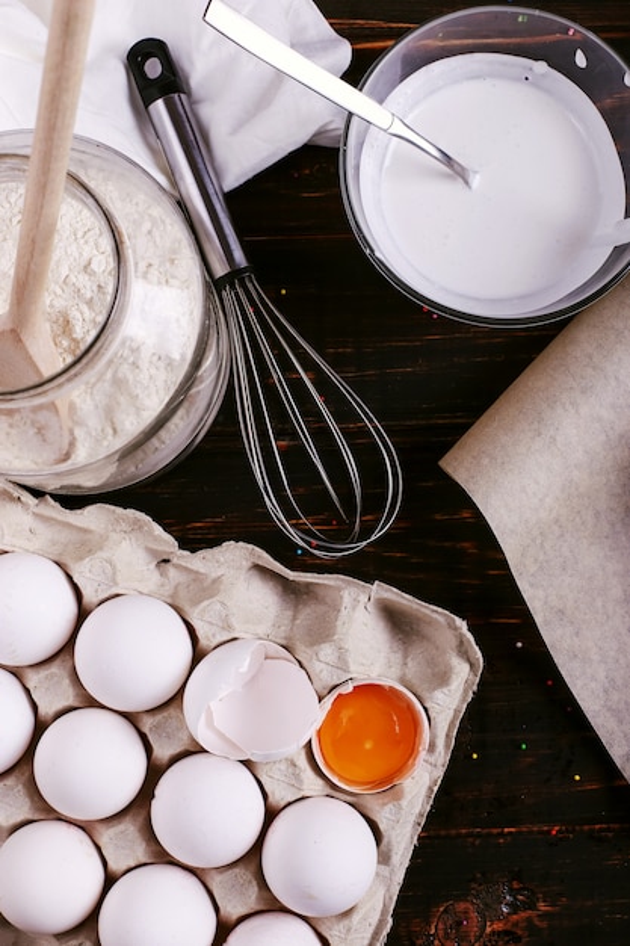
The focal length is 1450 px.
(1) In the real world, how long is the metal whisk? [cm]
Solution: Maybe 21.9 cm.
(2) narrower than 2 cm, the egg yolk near [369, 736]? (Y/N)
Solution: N
(3) How long do you think the whisk wire loop is? [cm]
Solution: Roughly 12.0 cm.
(4) Determine the physical width of the whisk wire loop. [cm]
Solution: 4.8 cm or so.
